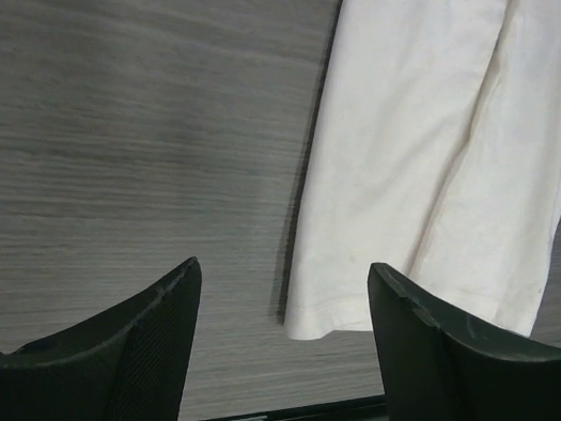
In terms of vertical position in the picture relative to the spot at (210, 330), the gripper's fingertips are further up.
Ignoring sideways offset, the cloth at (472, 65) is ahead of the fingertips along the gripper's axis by 0.17 m.
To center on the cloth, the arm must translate right.
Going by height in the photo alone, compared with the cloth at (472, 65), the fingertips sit lower.
